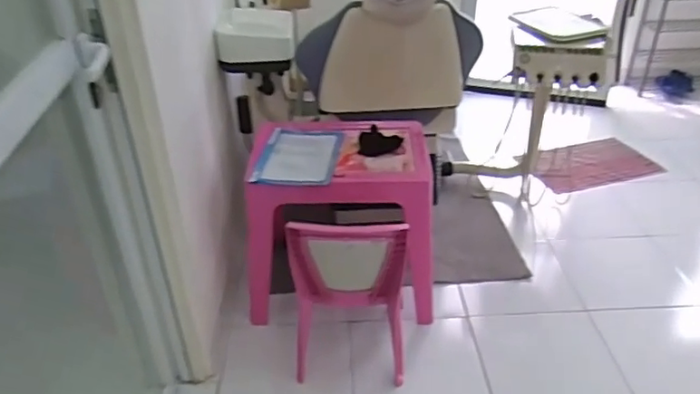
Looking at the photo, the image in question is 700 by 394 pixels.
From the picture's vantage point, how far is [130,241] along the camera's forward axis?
142.5cm

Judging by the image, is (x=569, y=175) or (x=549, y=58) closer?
(x=549, y=58)

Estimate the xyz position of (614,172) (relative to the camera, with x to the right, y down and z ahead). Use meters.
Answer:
(1.108, -0.101, 2.468)

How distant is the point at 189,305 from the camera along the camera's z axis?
5.310 ft

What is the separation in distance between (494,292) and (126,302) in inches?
65.08

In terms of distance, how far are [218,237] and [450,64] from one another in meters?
0.917

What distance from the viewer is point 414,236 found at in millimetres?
1749

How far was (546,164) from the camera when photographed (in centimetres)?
236.4

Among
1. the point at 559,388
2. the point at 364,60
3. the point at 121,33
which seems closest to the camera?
the point at 121,33

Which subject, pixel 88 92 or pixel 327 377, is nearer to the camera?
pixel 88 92

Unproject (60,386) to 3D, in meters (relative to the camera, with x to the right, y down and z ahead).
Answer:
(-0.771, 0.505, 1.522)

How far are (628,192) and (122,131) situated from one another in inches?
83.87

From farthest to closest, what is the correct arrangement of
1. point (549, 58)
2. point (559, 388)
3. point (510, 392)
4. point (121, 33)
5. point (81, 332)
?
point (510, 392)
point (559, 388)
point (549, 58)
point (81, 332)
point (121, 33)

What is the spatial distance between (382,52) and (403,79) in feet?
0.384

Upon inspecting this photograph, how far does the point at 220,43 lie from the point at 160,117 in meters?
0.716

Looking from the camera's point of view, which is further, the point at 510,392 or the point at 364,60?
the point at 510,392

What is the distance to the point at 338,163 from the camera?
1759 millimetres

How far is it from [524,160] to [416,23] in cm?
99.6

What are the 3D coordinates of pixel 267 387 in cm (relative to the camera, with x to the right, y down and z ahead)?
(-25.3, 58.1, 175.4)

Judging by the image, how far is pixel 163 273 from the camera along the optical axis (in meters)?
1.518

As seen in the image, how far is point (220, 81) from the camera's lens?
6.607ft

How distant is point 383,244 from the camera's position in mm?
1457

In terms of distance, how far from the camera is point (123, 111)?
1.241m
